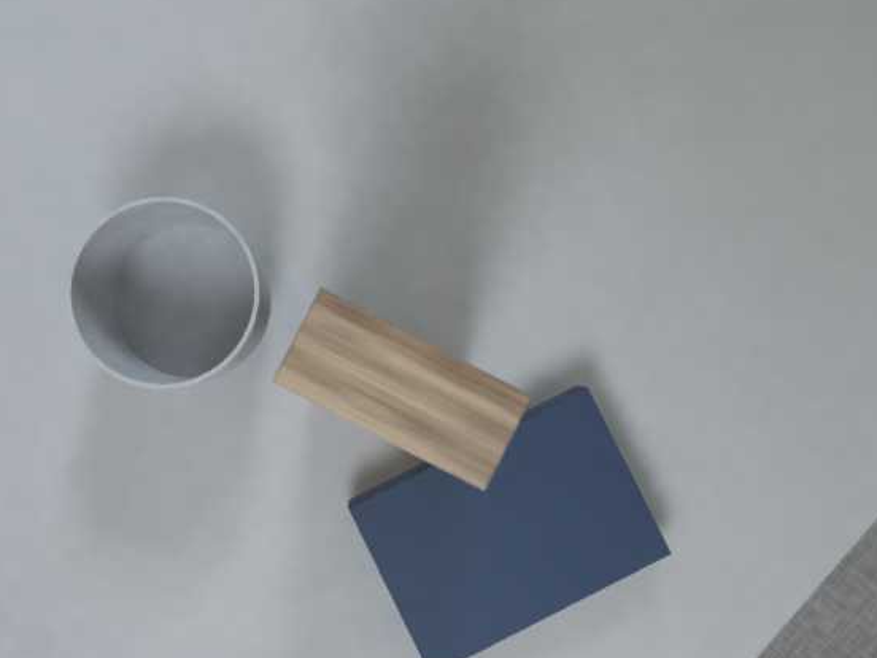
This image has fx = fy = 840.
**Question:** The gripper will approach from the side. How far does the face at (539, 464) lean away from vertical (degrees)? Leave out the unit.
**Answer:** 90

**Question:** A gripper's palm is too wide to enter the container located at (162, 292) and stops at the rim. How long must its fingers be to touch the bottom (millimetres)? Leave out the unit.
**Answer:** 54

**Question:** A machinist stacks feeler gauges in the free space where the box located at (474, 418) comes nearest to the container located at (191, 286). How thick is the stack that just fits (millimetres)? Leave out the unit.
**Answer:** 28

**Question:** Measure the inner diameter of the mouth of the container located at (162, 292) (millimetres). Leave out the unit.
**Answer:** 77

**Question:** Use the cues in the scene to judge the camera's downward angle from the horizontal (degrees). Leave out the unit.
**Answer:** 85

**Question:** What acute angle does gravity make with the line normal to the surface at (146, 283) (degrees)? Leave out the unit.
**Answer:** 0

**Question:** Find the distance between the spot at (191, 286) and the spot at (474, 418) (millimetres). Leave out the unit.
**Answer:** 211

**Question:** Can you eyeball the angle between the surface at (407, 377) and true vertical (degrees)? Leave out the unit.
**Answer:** 90

